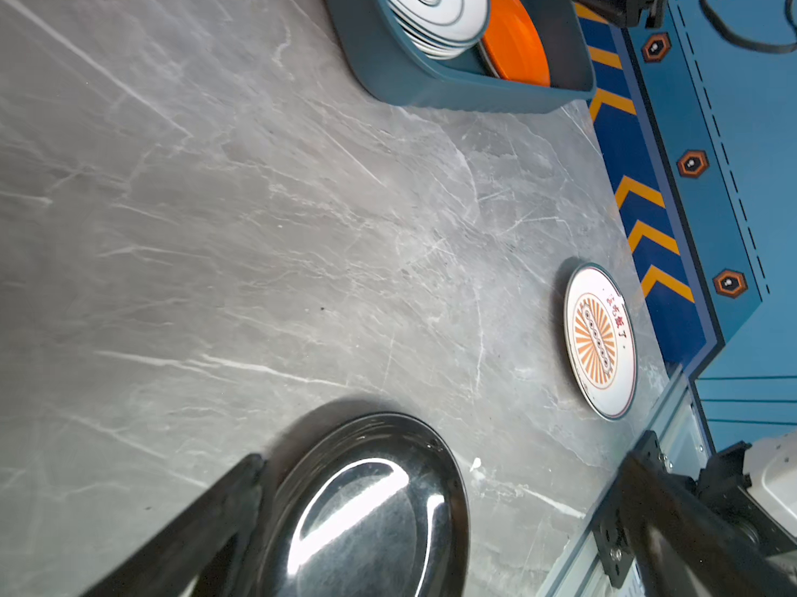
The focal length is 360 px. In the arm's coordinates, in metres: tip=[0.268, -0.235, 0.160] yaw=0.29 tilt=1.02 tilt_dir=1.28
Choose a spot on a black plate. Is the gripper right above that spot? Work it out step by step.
Black plate: pixel (372, 509)
Spot straight below the gripper: (259, 438)
Offset right in the picture ≈ 0.075 m
Offset up in the picture ≈ -0.044 m
Picture right, in the arm's axes = (cos(yaw), sin(yaw)) = (cos(0.29), sin(0.29)) = (0.958, 0.286)
Picture up, in the arm's axes = (-sin(yaw), cos(yaw)) = (-0.286, 0.958)
Move = offset right × picture right + offset up × picture up = 0.075 × (0.958, 0.286) + (-0.044) × (-0.286, 0.958) = (0.084, -0.021) m
Goal = tip + move = (0.268, -0.235) + (0.084, -0.021) = (0.352, -0.256) m
Length of the move = √(0.084² + (-0.021)²) = 0.087 m
Lined up (within 0.02 m)? 0.087 ≥ 0.02, so no
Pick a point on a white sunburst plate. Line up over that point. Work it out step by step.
White sunburst plate: pixel (599, 342)
Spot straight below the gripper: (259, 438)
Offset right in the picture ≈ 0.395 m
Offset up in the picture ≈ 0.082 m
Picture right, in the arm's axes = (cos(yaw), sin(yaw)) = (cos(0.29), sin(0.29)) = (0.958, 0.286)
Picture up, in the arm's axes = (-sin(yaw), cos(yaw)) = (-0.286, 0.958)
Move = offset right × picture right + offset up × picture up = 0.395 × (0.958, 0.286) + 0.082 × (-0.286, 0.958) = (0.355, 0.192) m
Goal = tip + move = (0.268, -0.235) + (0.355, 0.192) = (0.623, -0.043) m
Length of the move = √(0.355² + 0.192²) = 0.404 m
Lined up before moving (within 0.02 m)? 0.404 ≥ 0.02, so no
